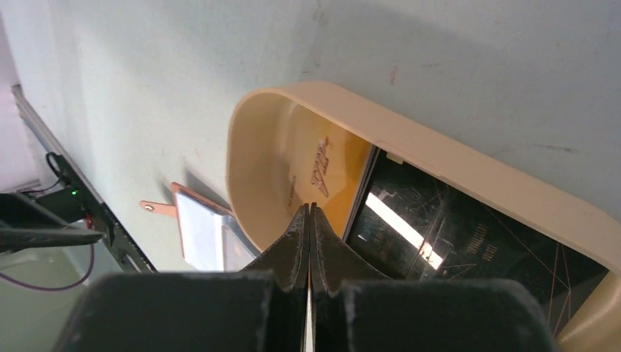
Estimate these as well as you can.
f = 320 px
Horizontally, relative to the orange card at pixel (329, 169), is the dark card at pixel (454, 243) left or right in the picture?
right
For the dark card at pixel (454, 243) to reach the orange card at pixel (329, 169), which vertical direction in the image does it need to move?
up
